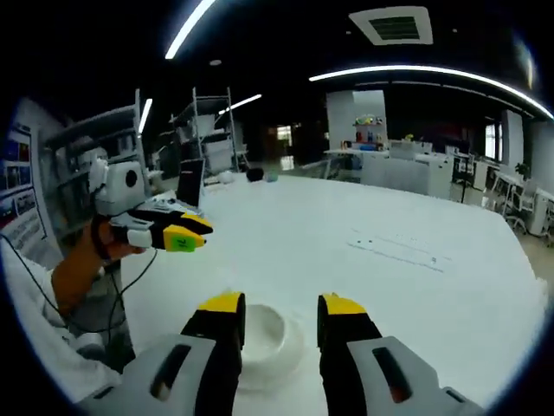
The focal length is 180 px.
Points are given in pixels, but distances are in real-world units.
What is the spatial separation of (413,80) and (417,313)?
5.325 meters

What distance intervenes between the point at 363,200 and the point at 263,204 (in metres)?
0.459

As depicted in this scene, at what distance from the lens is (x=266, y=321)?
9.12 inches

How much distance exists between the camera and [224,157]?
2.588m

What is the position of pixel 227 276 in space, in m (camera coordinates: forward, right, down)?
(0.405, -0.130, 0.161)

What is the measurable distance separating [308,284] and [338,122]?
219.80 inches

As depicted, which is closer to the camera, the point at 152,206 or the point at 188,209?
the point at 152,206

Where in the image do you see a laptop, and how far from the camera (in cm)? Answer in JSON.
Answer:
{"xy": [186, 186], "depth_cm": 87.0}

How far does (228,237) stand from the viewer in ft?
1.917

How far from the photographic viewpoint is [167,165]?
16.702 feet

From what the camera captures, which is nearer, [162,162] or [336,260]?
[336,260]

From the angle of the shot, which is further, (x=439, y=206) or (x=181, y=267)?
(x=439, y=206)

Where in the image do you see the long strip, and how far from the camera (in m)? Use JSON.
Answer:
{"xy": [396, 252], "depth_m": 0.407}

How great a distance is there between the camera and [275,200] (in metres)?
0.881

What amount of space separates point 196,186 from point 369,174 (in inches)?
39.01

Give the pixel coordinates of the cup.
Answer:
(262, 331)

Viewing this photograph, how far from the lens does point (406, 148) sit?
2.231m

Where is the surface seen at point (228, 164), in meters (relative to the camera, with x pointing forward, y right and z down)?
(2.675, -0.804, -0.695)

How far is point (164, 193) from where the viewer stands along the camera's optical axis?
4.607 ft

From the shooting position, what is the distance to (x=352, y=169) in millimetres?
4754
